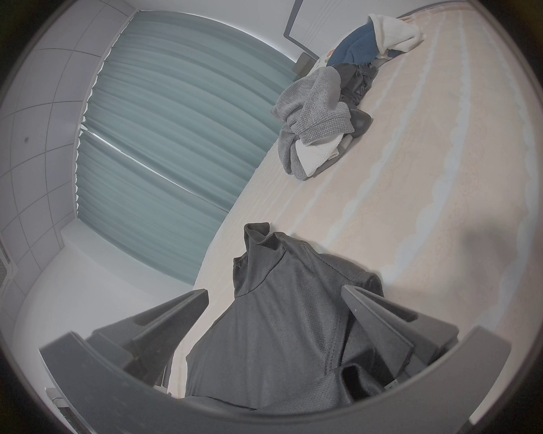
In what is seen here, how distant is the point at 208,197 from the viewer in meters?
1.539

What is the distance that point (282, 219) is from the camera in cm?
28.3

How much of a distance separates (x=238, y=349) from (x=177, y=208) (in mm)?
1749

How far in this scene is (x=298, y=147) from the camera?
263 mm

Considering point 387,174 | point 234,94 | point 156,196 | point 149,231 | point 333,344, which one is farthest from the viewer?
point 149,231

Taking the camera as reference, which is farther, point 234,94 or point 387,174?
point 234,94

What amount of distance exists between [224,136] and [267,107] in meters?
0.502

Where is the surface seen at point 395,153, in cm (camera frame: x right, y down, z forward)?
(13.6, -7.0, 12.2)

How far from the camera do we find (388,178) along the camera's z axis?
0.121 metres

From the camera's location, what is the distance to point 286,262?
0.194 metres

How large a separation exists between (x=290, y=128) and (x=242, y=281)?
346mm

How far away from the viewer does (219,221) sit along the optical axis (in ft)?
5.620

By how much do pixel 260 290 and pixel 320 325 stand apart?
0.412 ft

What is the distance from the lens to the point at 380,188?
0.126 meters

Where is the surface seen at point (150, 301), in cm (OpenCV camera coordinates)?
(-177.6, 123.8, 158.4)

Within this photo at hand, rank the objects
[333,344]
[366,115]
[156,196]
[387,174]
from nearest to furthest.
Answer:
1. [333,344]
2. [387,174]
3. [366,115]
4. [156,196]

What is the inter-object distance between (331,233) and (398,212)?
74mm

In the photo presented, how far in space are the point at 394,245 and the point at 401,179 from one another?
6.5 cm

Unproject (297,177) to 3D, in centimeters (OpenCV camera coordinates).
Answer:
(5.4, -8.2, 29.3)

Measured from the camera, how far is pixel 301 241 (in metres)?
0.175

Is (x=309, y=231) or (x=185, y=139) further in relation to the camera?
(x=185, y=139)

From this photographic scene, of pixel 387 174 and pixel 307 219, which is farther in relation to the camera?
pixel 307 219

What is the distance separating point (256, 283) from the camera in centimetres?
23.0
